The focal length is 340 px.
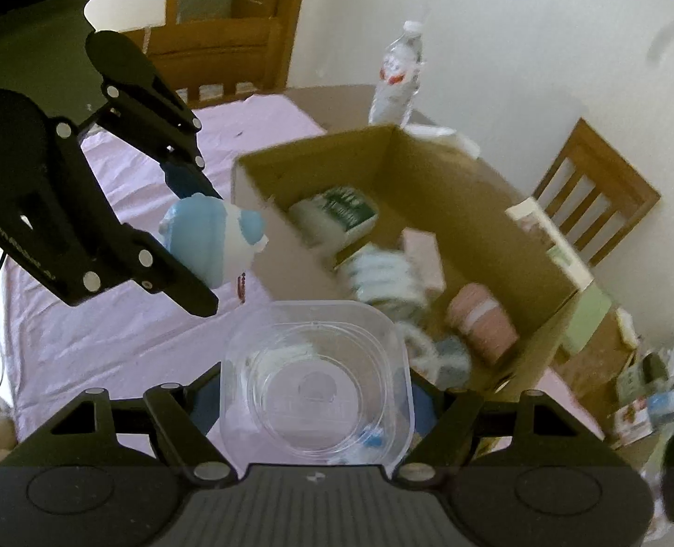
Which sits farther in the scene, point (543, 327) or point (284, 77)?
point (284, 77)

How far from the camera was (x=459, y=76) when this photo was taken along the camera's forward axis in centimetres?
120.7

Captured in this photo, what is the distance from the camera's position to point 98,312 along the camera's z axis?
26.6cm

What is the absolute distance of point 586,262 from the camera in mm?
1010

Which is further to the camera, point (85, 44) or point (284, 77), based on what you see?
point (284, 77)

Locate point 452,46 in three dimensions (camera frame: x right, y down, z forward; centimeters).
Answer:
(49.6, -94.9, 116.3)

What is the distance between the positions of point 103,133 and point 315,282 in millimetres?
454

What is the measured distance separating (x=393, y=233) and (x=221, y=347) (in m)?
0.243

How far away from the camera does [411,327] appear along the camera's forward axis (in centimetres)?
25.9

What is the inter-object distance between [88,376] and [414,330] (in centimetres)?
27.4

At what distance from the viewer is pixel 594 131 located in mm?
852

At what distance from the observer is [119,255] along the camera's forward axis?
0.102 metres

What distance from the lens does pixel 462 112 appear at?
1275 mm

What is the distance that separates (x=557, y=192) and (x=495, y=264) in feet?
3.166

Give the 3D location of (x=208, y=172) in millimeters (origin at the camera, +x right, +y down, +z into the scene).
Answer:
(-162, -132, 410)

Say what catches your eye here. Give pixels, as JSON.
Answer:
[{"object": "clear container", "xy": [316, 383]}]

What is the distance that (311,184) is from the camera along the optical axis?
367 mm

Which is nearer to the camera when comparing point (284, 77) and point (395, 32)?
point (395, 32)
